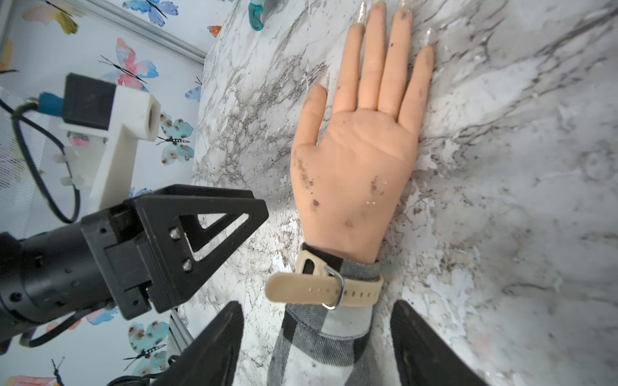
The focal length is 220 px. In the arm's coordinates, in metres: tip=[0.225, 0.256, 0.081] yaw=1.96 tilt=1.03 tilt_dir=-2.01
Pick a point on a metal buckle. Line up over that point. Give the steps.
Metal buckle: pixel (331, 271)
Going straight down, the gripper lands at: (372, 298)
Offset right in the image ~ -0.012 m
Offset up in the image ~ 0.015 m
Image right, in the arm's axes = (cos(yaw), sin(yaw)) = (cos(1.96), sin(1.96)) = (-0.379, 0.925)
Image up, in the arm's axes = (-sin(yaw), cos(yaw)) = (-0.925, -0.379)
Move = offset right * image right + offset up * image up = -0.012 * (-0.379, 0.925) + 0.015 * (-0.925, -0.379) = (-0.009, -0.017) m
Target = tip + move = (0.225, 0.256) + (-0.009, -0.017) = (0.216, 0.239) m
Length of the move = sqrt((-0.009)**2 + (-0.017)**2) = 0.019 m
Lined up to begin with (within 0.02 m)? 0.019 < 0.02, so yes
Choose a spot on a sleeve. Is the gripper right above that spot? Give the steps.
Sleeve: pixel (323, 353)
Going straight down, the gripper lands at: (372, 298)
Offset right in the image ~ -0.023 m
Offset up in the image ~ -0.029 m
Image right, in the arm's axes = (cos(yaw), sin(yaw)) = (cos(1.96), sin(1.96)) = (-0.379, 0.925)
Image up, in the arm's axes = (-sin(yaw), cos(yaw)) = (-0.925, -0.379)
Move = offset right * image right + offset up * image up = -0.023 * (-0.379, 0.925) + (-0.029) * (-0.925, -0.379) = (0.036, -0.010) m
Target = tip + move = (0.225, 0.256) + (0.036, -0.010) = (0.261, 0.246) m
Length of the move = sqrt(0.036**2 + (-0.010)**2) = 0.037 m
Lined up (within 0.02 m)? 0.037 >= 0.02, so no
